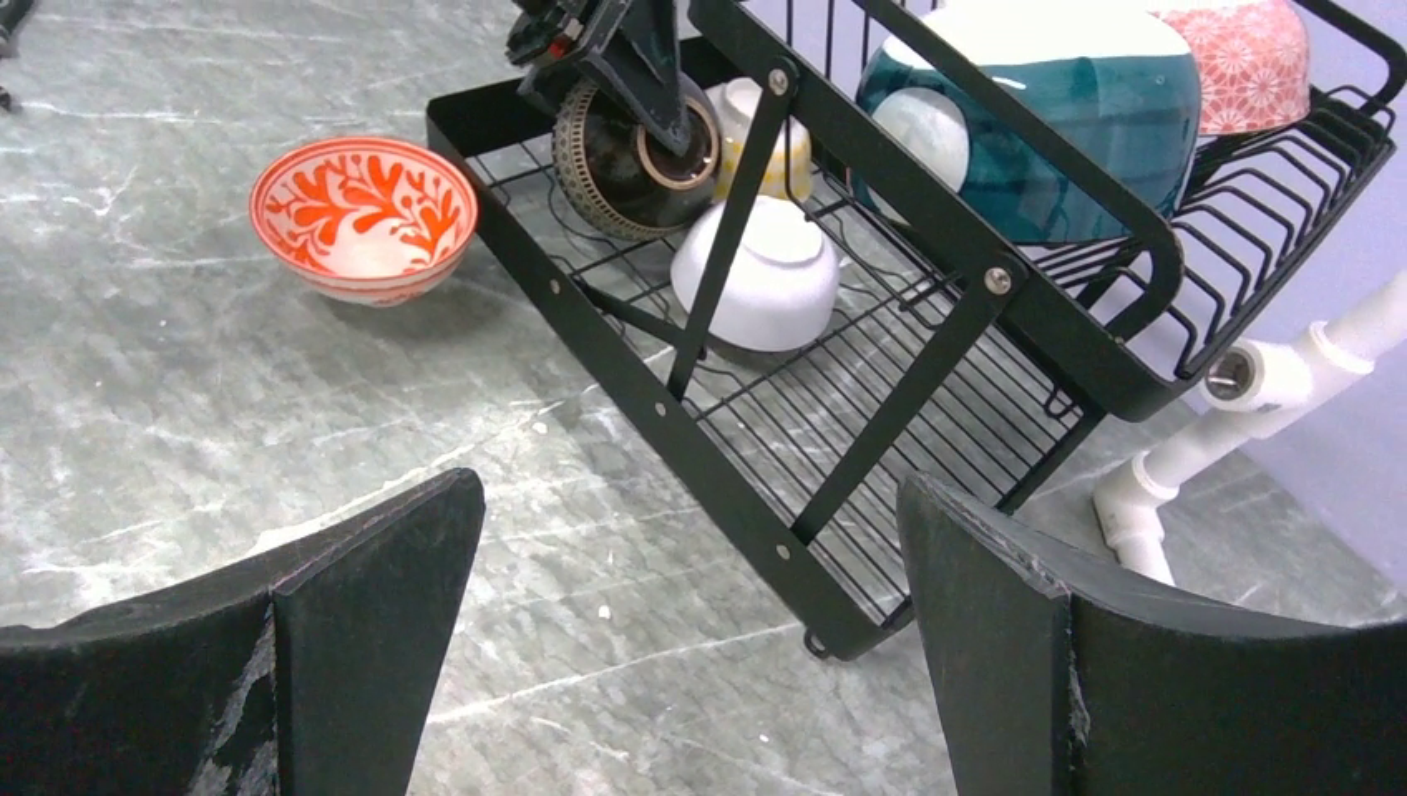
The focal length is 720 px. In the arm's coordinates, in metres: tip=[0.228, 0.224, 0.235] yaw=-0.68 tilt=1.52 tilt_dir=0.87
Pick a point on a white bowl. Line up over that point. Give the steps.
White bowl: pixel (783, 277)
Spot straight below the gripper: (581, 729)
Offset right in the picture ~ 0.087 m
Offset up in the picture ~ 0.241 m
Picture right, in the arm's axes = (cos(yaw), sin(yaw)) = (cos(-0.68), sin(-0.68)) = (0.778, -0.629)
Picture up, in the arm's axes = (-sin(yaw), cos(yaw)) = (0.629, 0.778)
Move = offset right * picture right + offset up * picture up = 0.087 * (0.778, -0.629) + 0.241 * (0.629, 0.778) = (0.219, 0.133) m
Target = tip + move = (0.228, 0.224) + (0.219, 0.133) = (0.447, 0.357) m
Distance to move = sqrt(0.219**2 + 0.133**2) = 0.256 m
Lined up to begin with (within 0.02 m)? 0.256 >= 0.02, so no
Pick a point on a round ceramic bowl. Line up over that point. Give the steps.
Round ceramic bowl: pixel (364, 206)
Spot straight below the gripper: (581, 729)
Offset right in the picture ~ -0.167 m
Offset up in the picture ~ 0.281 m
Picture right, in the arm's axes = (cos(yaw), sin(yaw)) = (cos(-0.68), sin(-0.68)) = (0.778, -0.629)
Picture up, in the arm's axes = (-sin(yaw), cos(yaw)) = (0.629, 0.778)
Move = offset right * picture right + offset up * picture up = -0.167 * (0.778, -0.629) + 0.281 * (0.629, 0.778) = (0.047, 0.324) m
Target = tip + move = (0.228, 0.224) + (0.047, 0.324) = (0.275, 0.548) m
Distance to move = sqrt(0.047**2 + 0.324**2) = 0.327 m
Lined up to begin with (within 0.02 m)? 0.327 >= 0.02, so no
